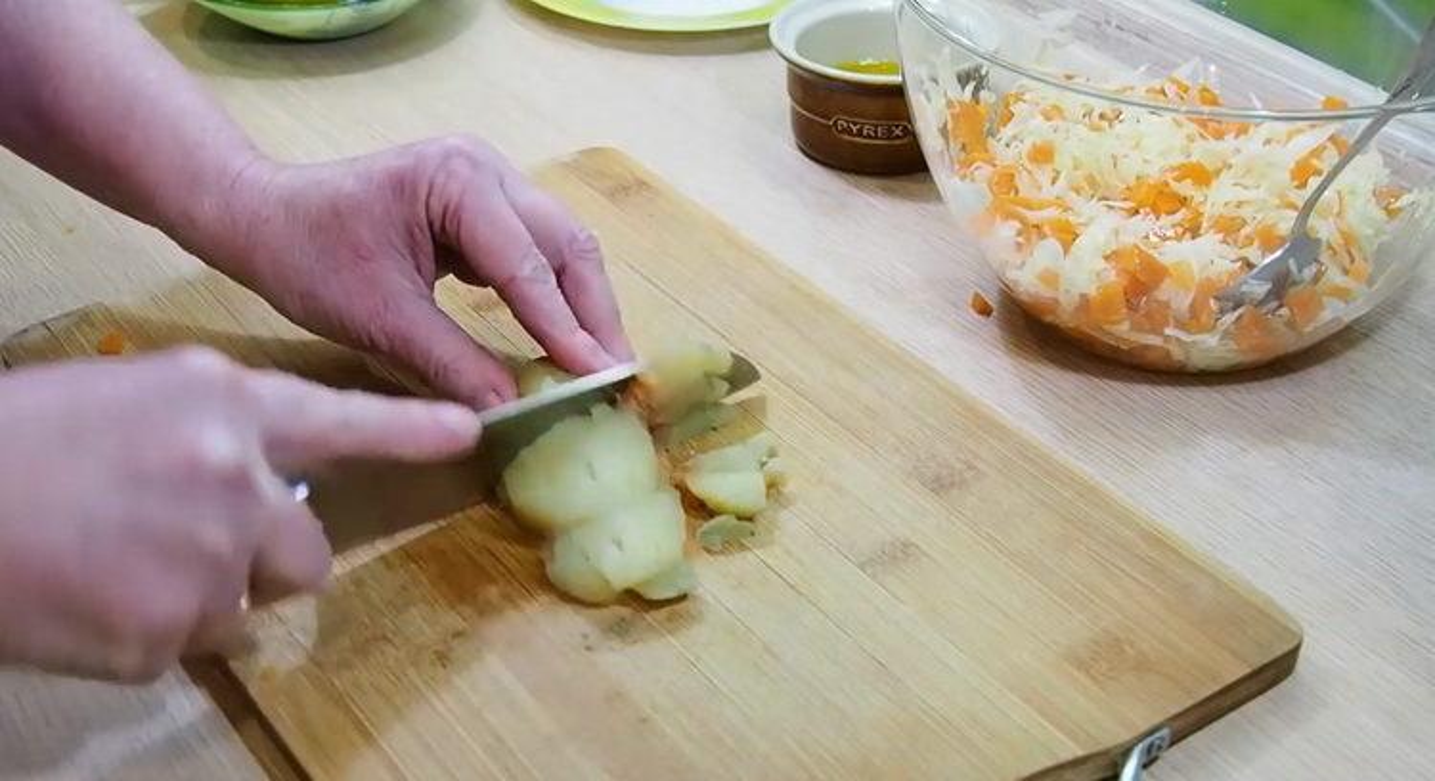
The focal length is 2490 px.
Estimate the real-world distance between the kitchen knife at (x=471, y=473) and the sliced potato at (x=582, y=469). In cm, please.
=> around 5cm
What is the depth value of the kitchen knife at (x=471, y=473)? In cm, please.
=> around 93cm
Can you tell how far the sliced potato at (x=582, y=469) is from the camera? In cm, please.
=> around 91cm
